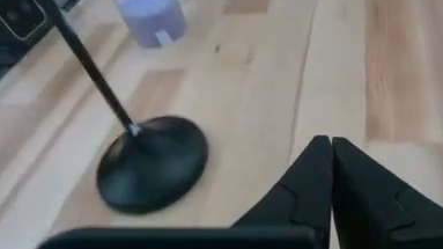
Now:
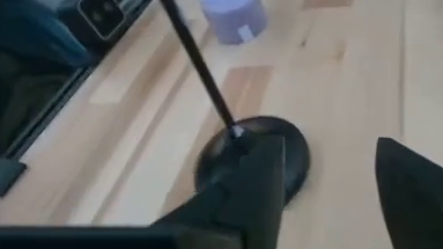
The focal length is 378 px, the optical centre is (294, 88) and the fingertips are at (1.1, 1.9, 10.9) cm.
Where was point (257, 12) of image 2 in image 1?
[175, 17]
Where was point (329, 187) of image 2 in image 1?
[222, 182]
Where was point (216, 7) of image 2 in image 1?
[135, 11]
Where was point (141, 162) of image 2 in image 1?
[47, 162]
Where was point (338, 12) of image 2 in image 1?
[254, 18]
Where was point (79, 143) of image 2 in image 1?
out of view
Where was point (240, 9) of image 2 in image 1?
[157, 14]
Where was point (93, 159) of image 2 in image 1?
out of view
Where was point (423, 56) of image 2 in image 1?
[323, 61]
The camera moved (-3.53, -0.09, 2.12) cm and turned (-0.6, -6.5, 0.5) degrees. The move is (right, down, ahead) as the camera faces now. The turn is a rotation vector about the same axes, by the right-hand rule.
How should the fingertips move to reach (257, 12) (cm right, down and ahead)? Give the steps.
In image 1: (175, 17)
Lens distortion: small
Corrected for the turn = (175, 17) rotated by (0.6, 6.5, -0.5) degrees = (220, 16)
Parallax in x = 220 - 257 = -37 px
Pixels from centre = 220 - 294 = -74 px
Depth = (focal length × move right - pixels from centre × move ahead) / parallax = (378 × (-3.53) - (-74) × 2.12) / (-37) = (-1334.34 - (-156.88)) / (-37) = -1177.46 / (-37) = 31.8 cm
Right of the camera = (x - centre x) × depth / focal length = (257 - 294) × 31.8 / 378 = -3.1 cm
Down from the camera = (y - centre y) × depth / focal length = (12 - 88) × 31.8 / 378 = -6.4 cm
From the fingertips = (right, down, depth) - fingertips = (-3.1, -6.4, 31.8) - (1.1, 1.9, 10.9) = (-4.2, -8.3, 20.9) cm
Between the fingers? no
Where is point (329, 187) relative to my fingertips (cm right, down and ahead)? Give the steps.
In image 1: (222, 182)
Lens distortion: small
Corrected for the turn = (222, 182) rotated by (0.6, 6.5, -0.5) degrees = (267, 177)
Parallax in x = 267 - 329 = -62 px
Pixels from centre = 267 - 294 = -27 px
Depth = (focal length × move right - pixels from centre × move ahead) / parallax = (378 × (-3.53) - (-27) × 2.12) / (-62) = (-1334.34 - (-57.24)) / (-62) = -1277.1 / (-62) = 20.6 cm
Right of the camera = (x - centre x) × depth / focal length = (329 - 294) × 20.6 / 378 = 1.9 cm
Down from the camera = (y - centre y) × depth / focal length = (187 - 88) × 20.6 / 378 = 5.4 cm
From the fingertips = (right, down, depth) - fingertips = (1.9, 5.4, 20.6) - (1.1, 1.9, 10.9) = (0.8, 3.5, 9.7) cm
Between the fingers? no
